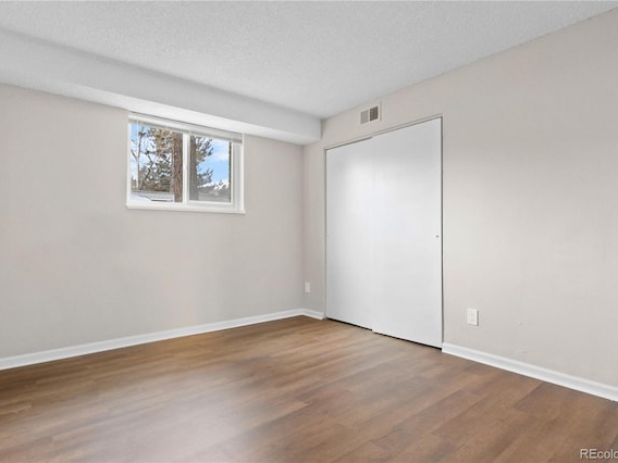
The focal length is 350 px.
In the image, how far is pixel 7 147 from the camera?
276cm

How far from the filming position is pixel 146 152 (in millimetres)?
3543

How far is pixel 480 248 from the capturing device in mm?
2968

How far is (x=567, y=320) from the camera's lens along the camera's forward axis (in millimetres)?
2492

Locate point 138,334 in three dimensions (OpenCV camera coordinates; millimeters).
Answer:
(-1651, 995, 3391)

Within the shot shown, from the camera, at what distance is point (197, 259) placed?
150 inches

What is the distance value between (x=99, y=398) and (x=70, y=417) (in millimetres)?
246

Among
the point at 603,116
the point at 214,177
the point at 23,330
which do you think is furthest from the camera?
the point at 214,177

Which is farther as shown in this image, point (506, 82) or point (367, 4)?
point (506, 82)

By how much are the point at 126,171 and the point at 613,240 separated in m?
3.90

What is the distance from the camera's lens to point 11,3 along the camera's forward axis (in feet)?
7.11

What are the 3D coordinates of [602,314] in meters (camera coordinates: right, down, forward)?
(1.91, 0.54, 2.35)

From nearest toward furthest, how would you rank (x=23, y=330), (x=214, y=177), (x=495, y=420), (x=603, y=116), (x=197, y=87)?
(x=495, y=420) < (x=603, y=116) < (x=23, y=330) < (x=197, y=87) < (x=214, y=177)

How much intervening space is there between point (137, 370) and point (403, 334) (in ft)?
7.93

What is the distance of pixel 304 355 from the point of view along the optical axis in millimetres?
3080

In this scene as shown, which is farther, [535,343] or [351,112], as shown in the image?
[351,112]

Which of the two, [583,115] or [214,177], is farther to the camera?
[214,177]

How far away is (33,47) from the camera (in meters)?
2.59

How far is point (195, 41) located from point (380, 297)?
291 centimetres

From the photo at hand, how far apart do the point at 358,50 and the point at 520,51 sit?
1232mm

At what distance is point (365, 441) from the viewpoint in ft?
5.85

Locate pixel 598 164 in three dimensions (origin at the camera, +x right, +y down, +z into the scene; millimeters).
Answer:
(1916, -443, 2375)

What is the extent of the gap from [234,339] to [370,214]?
197 cm
